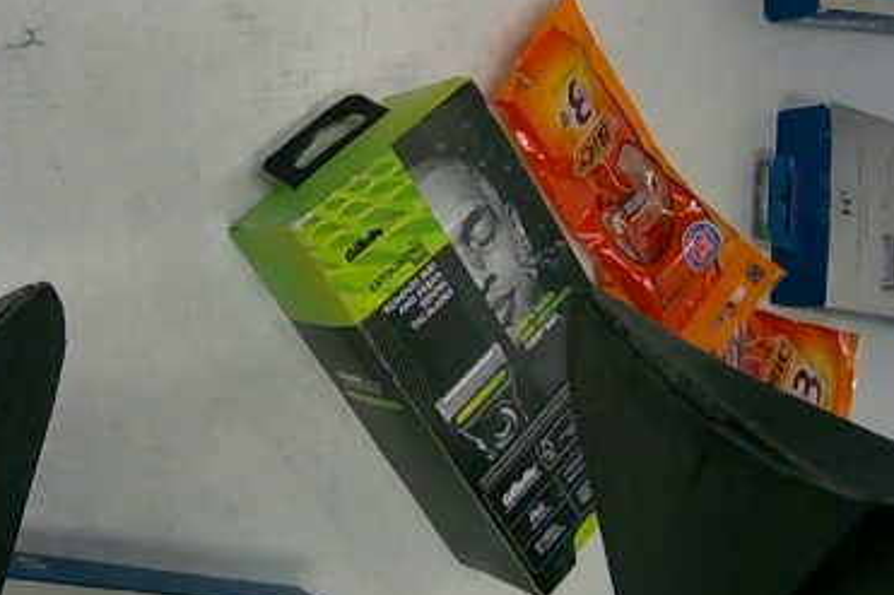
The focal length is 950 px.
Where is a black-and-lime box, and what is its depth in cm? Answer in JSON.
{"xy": [406, 239], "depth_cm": 34.0}
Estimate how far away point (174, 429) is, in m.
0.347
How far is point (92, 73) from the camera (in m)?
0.341
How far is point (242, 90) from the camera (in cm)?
37.0
